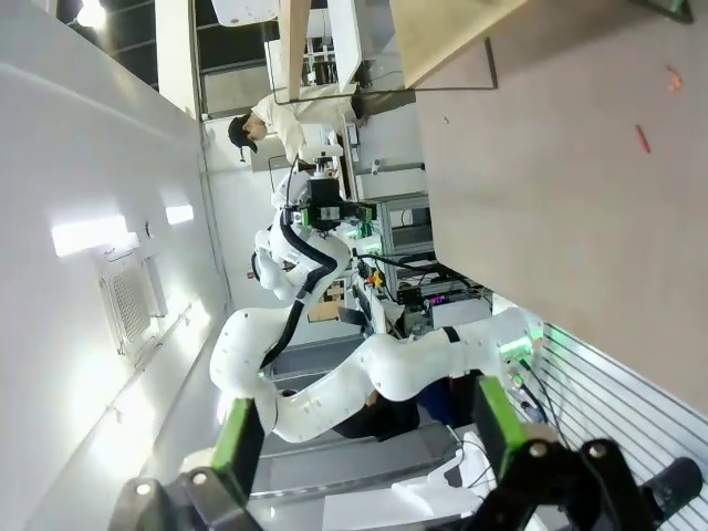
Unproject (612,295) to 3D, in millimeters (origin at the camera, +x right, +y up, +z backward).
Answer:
(319, -29, -421)

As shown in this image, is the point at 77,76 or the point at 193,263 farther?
the point at 193,263

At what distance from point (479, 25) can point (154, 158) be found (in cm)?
416.8

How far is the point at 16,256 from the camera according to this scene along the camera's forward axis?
1632 millimetres

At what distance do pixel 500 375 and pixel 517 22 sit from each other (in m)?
0.749

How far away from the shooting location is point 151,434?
2818mm

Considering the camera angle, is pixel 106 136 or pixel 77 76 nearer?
pixel 77 76

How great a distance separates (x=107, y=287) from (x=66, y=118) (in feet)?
4.277

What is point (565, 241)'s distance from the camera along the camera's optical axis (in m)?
0.500

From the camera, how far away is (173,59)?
4.107 metres

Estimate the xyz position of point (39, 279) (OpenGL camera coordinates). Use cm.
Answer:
(-186.2, -4.0, -183.0)

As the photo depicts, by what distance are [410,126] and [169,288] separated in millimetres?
2910

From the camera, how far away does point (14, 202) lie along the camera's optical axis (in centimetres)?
163.8

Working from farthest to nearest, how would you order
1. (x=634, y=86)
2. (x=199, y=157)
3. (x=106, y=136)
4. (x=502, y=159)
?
(x=199, y=157)
(x=106, y=136)
(x=502, y=159)
(x=634, y=86)

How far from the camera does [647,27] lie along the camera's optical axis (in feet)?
0.855

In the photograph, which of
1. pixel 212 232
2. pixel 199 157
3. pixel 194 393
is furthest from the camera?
pixel 212 232

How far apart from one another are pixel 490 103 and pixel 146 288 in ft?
11.240

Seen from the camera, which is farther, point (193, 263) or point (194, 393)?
point (193, 263)

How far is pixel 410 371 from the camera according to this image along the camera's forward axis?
0.821 metres

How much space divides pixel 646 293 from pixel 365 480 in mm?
3791

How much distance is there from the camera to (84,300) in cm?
229.8

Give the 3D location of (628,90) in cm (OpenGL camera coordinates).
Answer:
(29.2, 19.4, -32.0)

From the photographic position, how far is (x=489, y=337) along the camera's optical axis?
34.44 inches
